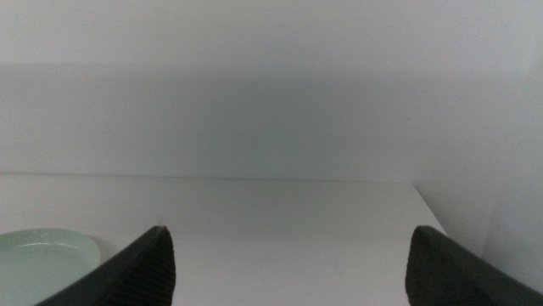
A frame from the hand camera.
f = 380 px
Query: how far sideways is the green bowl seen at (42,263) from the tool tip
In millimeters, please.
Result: 264 to the left
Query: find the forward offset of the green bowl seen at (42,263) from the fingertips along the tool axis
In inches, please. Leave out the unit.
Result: 10.2
